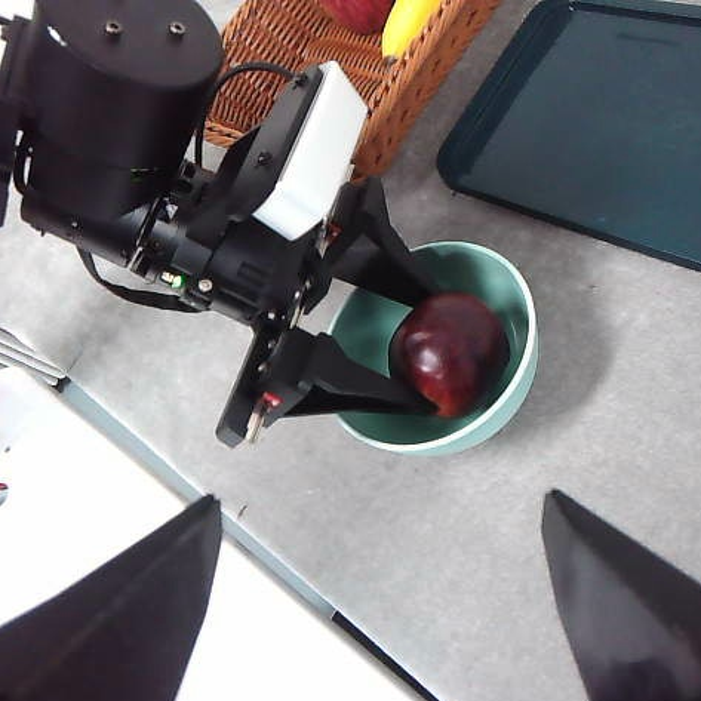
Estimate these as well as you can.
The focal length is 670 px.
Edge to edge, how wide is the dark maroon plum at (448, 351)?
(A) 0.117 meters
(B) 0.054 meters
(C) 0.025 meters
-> B
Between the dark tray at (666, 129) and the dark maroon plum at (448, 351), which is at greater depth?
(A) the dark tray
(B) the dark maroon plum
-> A
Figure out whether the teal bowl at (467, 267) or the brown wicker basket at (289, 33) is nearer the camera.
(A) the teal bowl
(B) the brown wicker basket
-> A
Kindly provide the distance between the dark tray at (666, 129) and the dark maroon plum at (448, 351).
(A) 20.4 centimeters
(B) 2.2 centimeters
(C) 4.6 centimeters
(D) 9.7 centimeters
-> A
